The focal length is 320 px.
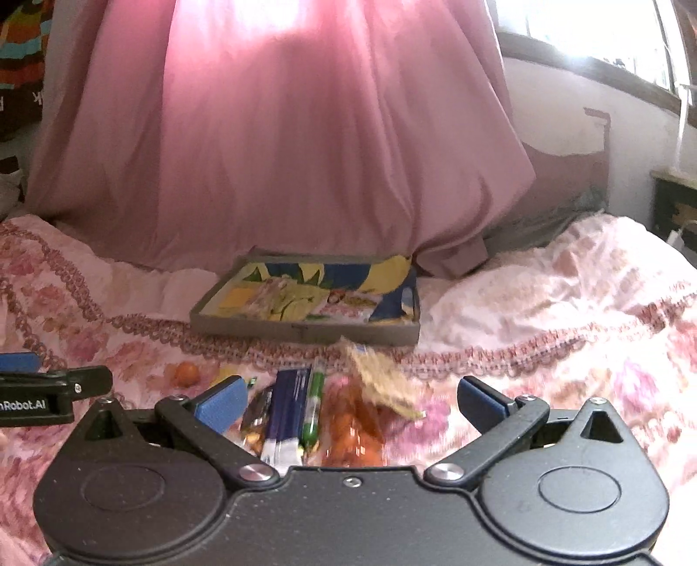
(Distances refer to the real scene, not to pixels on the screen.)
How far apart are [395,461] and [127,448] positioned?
0.922 ft

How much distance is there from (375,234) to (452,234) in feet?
0.520

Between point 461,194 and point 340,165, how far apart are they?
25.6 centimetres

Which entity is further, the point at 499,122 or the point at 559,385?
the point at 499,122

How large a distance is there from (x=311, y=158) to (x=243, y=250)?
255 millimetres

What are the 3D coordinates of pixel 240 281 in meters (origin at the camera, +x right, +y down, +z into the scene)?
(-0.229, -0.039, 0.637)

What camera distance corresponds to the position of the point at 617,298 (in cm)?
40.9

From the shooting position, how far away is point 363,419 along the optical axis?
1.034 ft

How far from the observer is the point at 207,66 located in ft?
1.816

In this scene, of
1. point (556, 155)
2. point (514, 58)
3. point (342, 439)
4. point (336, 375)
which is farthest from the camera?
point (556, 155)

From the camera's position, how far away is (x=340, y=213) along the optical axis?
0.685m

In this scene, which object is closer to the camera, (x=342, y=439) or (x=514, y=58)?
(x=342, y=439)

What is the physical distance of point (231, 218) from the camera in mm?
759

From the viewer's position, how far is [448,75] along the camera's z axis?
0.491 m

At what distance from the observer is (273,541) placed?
0.039m

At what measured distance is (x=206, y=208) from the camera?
0.748m

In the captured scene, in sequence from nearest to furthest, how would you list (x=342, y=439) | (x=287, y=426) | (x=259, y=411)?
(x=342, y=439) < (x=287, y=426) < (x=259, y=411)

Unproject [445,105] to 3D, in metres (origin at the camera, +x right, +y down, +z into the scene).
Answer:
(0.172, -0.364, 0.510)

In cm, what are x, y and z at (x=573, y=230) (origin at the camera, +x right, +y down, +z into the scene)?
(46.5, -14.8, 56.0)

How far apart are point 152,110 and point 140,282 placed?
19.61 inches

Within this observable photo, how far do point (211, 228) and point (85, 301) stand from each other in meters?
0.375

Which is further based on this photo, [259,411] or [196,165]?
[196,165]

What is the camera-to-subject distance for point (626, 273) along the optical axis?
1.328 ft
